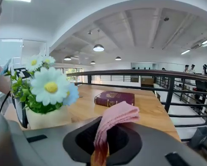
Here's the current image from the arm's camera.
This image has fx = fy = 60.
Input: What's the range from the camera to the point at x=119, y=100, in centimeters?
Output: 31.9
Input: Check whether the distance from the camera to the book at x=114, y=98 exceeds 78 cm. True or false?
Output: False.
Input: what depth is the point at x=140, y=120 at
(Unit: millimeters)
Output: 211
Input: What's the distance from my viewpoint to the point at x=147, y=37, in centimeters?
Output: 323.9
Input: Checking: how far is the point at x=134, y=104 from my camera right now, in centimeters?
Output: 27.5
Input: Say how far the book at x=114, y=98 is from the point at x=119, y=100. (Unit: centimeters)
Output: 3.0
